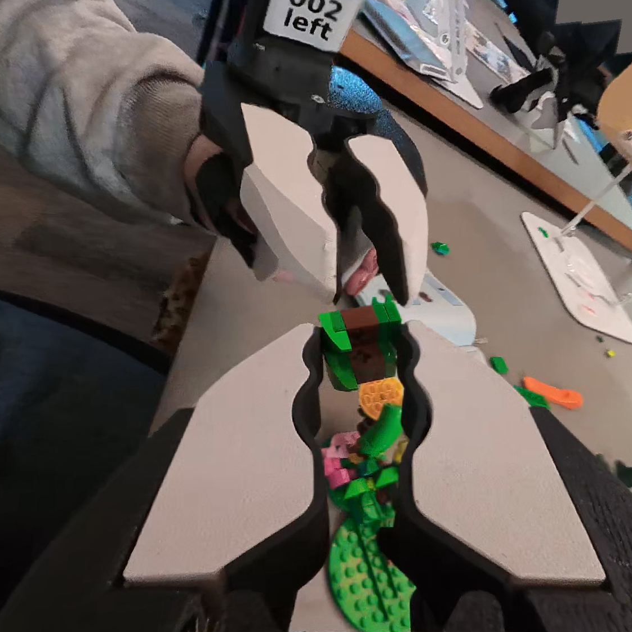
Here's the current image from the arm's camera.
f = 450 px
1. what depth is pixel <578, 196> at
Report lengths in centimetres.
About 76.9 centimetres.
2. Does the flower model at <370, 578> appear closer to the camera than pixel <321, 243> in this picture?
No.
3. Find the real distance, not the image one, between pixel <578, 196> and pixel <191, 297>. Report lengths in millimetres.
About 676 millimetres.
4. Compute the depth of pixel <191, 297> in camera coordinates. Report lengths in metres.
About 0.742 metres.
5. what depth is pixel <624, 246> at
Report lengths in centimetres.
About 87.5 centimetres.
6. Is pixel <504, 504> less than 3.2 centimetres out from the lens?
No.
